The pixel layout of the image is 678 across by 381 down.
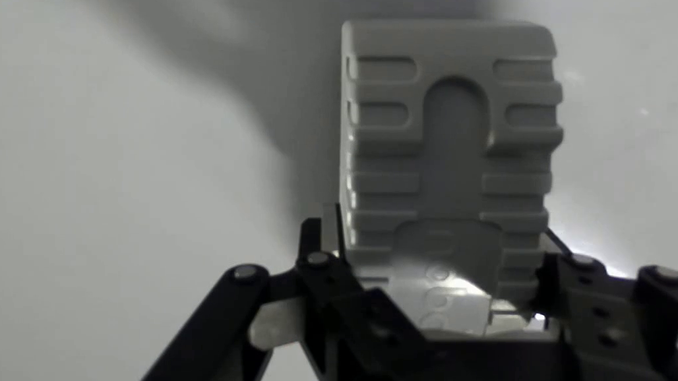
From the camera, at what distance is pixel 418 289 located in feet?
0.434

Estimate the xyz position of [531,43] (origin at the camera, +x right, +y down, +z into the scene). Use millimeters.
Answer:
(51, -39, 118)

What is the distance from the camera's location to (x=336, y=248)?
13.4cm

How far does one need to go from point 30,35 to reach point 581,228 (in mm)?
251

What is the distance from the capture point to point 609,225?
0.653 ft

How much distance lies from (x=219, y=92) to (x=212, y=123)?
15 mm

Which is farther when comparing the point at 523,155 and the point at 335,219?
the point at 335,219

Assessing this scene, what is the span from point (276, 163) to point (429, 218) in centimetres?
9.5

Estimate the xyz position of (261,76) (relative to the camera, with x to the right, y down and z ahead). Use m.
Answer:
(-0.032, -0.048, 0.186)

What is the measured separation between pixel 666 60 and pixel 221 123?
0.578 ft

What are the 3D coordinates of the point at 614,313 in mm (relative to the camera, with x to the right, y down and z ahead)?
(57, 25, 95)

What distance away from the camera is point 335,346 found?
0.099 meters

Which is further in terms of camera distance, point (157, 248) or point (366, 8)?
point (157, 248)

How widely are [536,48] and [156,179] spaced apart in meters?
0.170

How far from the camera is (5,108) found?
202mm

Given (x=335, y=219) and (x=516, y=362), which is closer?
(x=516, y=362)

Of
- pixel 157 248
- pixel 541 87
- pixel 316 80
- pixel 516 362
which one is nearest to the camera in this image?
pixel 516 362

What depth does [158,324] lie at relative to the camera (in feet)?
0.834

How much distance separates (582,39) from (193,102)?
15.7cm

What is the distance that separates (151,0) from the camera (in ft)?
0.579

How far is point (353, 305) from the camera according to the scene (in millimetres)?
97

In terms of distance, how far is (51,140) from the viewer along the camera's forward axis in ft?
0.677

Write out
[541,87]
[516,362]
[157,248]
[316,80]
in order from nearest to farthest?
[516,362], [541,87], [316,80], [157,248]
